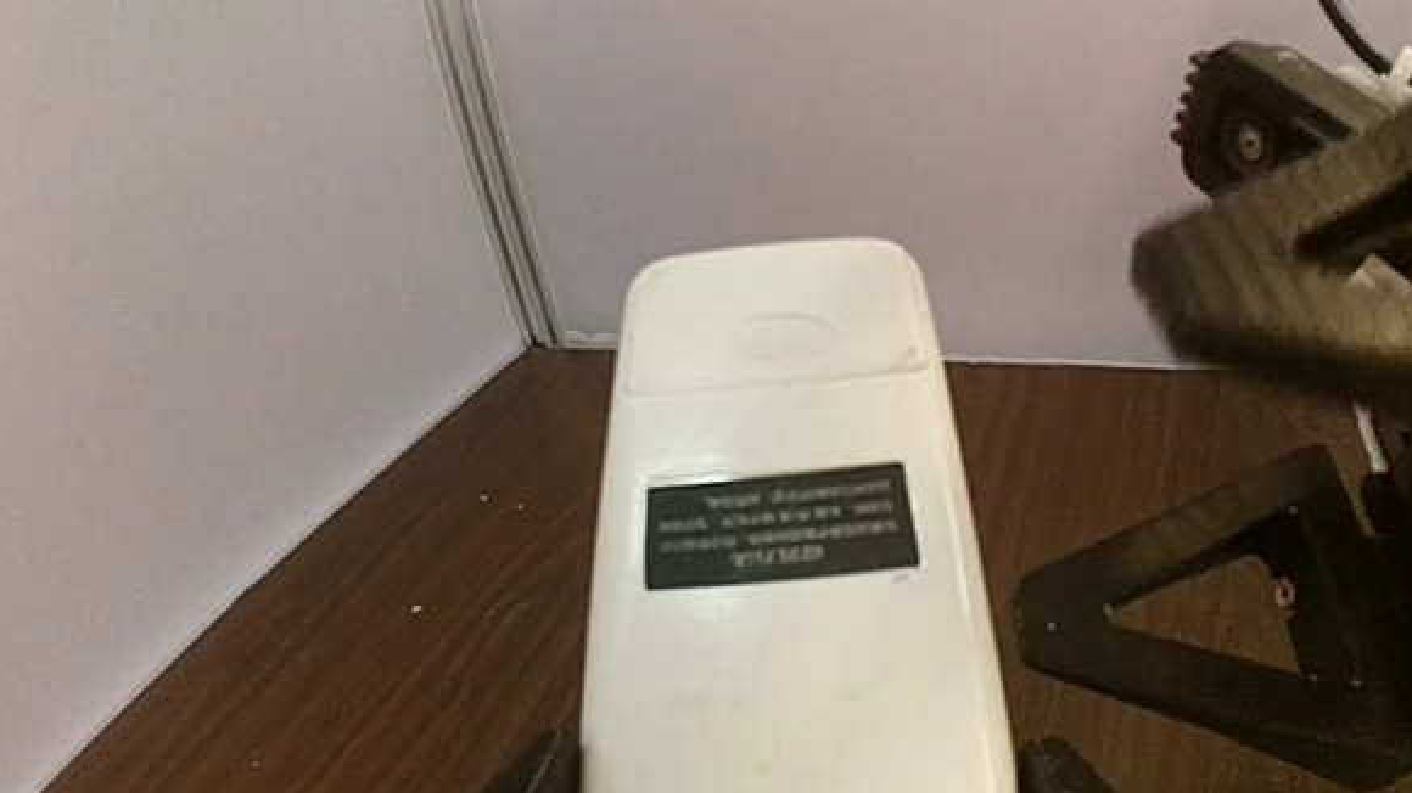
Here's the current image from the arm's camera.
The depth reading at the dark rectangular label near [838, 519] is 11.0 centimetres.
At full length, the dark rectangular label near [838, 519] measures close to 3.6 centimetres.
